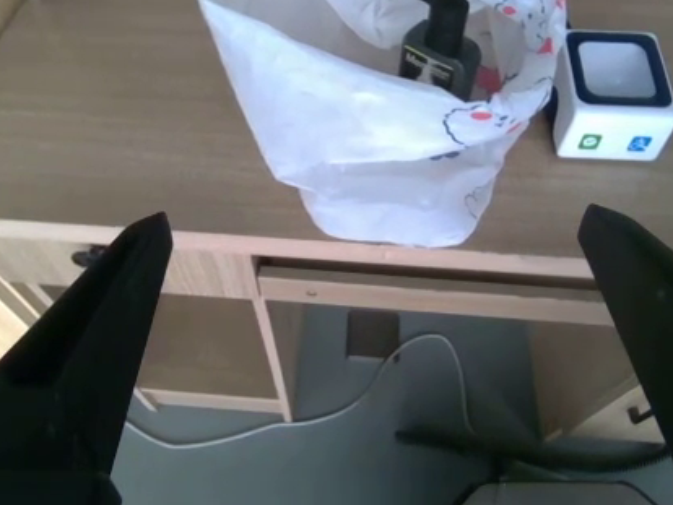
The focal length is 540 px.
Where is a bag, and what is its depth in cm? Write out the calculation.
Position in the image: (386, 150)
Edges: (238, 97), (547, 97)
Apparent size = 547 - 238 = 309 px
Actual size ≈ 22.0 cm
Depth = focal length * actual size / apparent size = 540 * 22.0 / 309 = 38.4 cm
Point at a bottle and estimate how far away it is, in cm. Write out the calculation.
Position in the image: (441, 56)
Edges: (407, 33), (479, 51)
Apparent size = sqrt((479 - 407)^2 + (51 - 33)^2) = 74 px
Actual size ≈ 6.3 cm
Depth = focal length * actual size / apparent size = 540 * 6.3 / 74 = 46.0 cm
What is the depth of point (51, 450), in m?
0.079
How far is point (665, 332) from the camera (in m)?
0.098
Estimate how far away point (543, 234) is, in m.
0.466
